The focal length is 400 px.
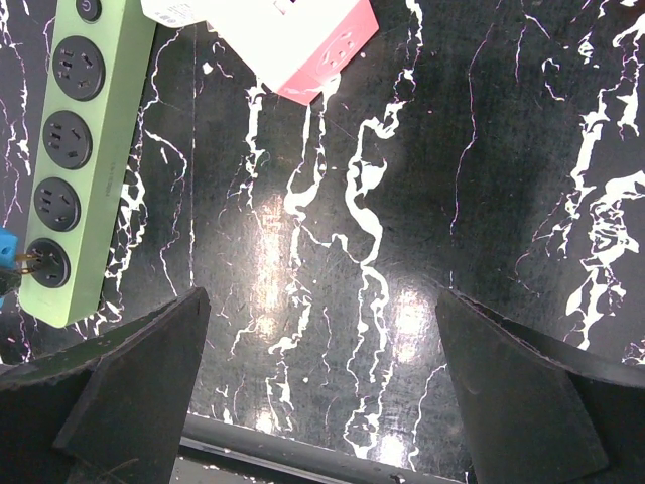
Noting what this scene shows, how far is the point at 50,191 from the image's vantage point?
260 mm

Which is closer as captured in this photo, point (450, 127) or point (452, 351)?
point (452, 351)

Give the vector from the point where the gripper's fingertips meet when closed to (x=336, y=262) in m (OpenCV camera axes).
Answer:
(0.008, -0.009, 0.106)

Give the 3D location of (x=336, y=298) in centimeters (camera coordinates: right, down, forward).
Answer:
(0.6, 3.5, 26.1)

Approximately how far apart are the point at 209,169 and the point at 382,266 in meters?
0.131

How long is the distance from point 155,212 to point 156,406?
205 mm

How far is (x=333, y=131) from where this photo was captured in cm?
23.8

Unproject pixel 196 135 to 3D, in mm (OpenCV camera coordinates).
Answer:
(-86, -73, 260)

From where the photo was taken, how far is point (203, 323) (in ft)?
0.465

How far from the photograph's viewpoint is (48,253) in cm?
27.2

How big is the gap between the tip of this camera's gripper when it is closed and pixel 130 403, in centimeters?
7.5

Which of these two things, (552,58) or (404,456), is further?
(404,456)

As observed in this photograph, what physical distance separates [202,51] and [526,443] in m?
0.261

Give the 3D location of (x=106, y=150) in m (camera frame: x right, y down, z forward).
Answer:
(-0.143, -0.062, 0.254)

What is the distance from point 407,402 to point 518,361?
0.196 meters

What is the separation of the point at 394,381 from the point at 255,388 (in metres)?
0.104

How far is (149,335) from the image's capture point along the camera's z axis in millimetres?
99

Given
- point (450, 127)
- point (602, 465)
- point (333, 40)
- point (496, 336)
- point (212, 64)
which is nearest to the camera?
point (602, 465)

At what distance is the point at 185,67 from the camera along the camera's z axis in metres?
0.251

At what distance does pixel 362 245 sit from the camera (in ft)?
0.817

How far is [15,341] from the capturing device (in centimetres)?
34.3

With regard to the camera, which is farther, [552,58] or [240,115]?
[240,115]

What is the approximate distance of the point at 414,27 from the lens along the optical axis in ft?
0.705

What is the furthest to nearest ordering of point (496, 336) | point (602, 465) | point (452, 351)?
point (452, 351), point (496, 336), point (602, 465)

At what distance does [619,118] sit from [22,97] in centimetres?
38.6

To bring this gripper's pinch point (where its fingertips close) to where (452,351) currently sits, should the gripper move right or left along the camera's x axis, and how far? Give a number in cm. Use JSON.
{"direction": "right", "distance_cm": 4.4}

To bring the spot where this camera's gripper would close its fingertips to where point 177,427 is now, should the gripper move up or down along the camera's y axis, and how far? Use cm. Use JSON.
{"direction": "down", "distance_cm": 3.5}
